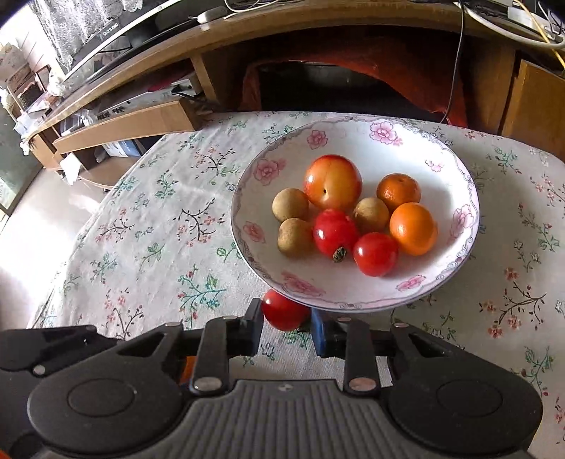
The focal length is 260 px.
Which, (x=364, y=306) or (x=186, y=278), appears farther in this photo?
(x=186, y=278)

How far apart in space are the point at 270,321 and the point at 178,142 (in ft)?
1.013

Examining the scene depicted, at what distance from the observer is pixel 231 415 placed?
0.046m

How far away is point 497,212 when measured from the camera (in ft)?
0.547

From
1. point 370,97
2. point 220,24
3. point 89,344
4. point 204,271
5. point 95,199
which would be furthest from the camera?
point 95,199

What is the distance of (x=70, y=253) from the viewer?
257mm

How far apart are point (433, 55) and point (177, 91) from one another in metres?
0.440

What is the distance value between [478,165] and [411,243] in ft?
0.471

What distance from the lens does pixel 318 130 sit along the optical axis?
0.232 m

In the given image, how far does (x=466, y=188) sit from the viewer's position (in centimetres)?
15.5

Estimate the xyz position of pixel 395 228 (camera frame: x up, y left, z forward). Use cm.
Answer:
(1.0, -6.9, 15.5)

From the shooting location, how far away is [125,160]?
672mm

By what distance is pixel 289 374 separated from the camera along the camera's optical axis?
15.4 cm

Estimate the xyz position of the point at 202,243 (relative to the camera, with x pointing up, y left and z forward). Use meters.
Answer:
(0.001, 0.073, 0.226)

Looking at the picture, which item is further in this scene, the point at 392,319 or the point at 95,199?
the point at 95,199

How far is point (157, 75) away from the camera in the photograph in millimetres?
390

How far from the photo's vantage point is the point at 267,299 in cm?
15.1

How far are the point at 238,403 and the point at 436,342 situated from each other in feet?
0.208

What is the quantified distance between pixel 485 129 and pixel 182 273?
44.5cm

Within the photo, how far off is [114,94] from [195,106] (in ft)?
1.080

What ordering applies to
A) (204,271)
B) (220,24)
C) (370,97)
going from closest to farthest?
1. (204,271)
2. (220,24)
3. (370,97)

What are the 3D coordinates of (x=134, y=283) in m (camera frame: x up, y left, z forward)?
(-0.036, 0.142, 0.219)
